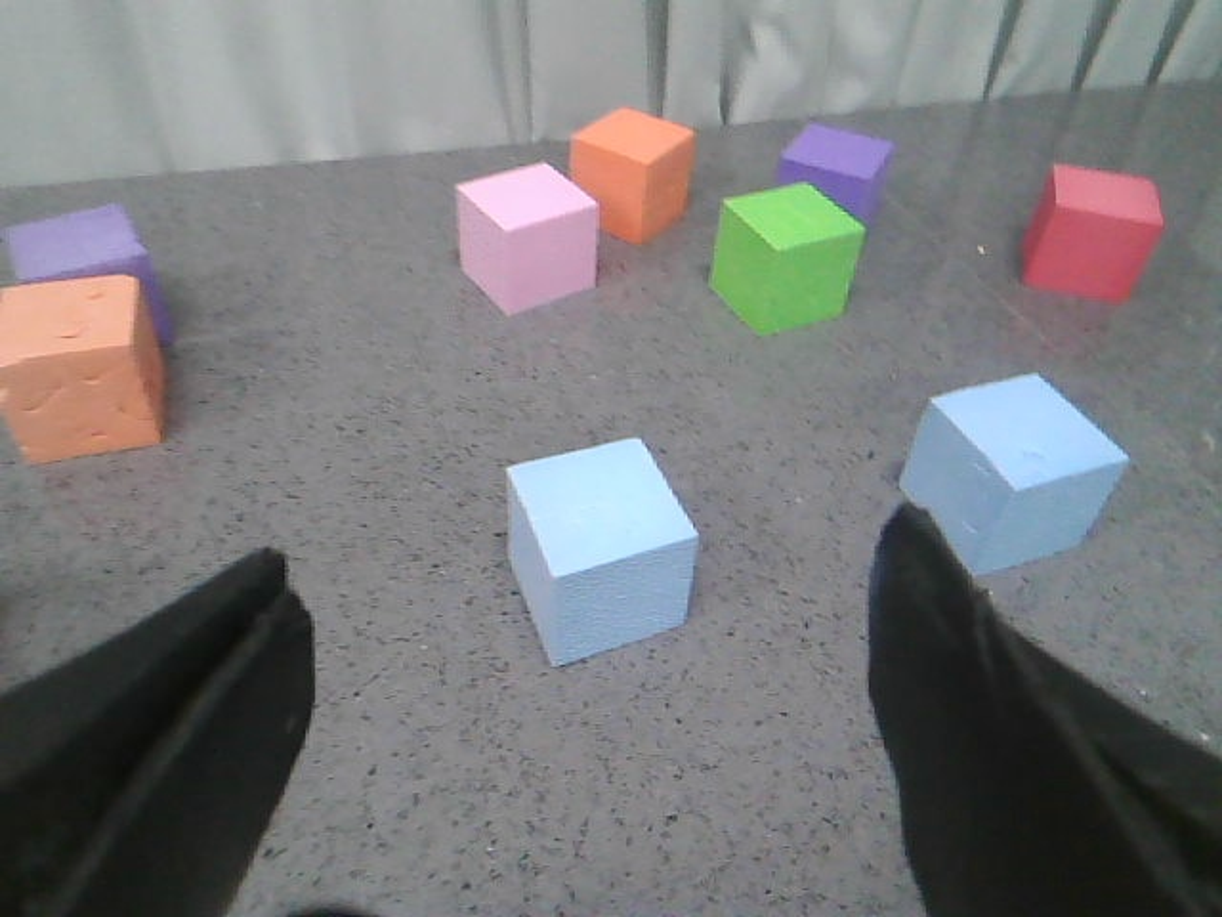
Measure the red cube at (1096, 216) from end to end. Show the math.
Physical size ≈ 7.8 cm
Edge pixels: (1081, 294), (1106, 172)
Size in the image = √((1106 − 1081)² + (294 − 172)²) = 125 px
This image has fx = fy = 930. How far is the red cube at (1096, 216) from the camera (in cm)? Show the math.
Depth = focal length × physical size / size in the image = 930 × 7.8 / 125 = 58.0 cm
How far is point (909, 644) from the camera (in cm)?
10.0
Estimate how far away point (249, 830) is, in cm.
9.1
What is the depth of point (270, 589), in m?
0.095
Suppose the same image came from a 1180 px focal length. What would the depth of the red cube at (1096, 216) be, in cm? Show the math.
Depth = focal length × physical size / size in the image = 1180 × 7.8 / 125 = 73.6 cm
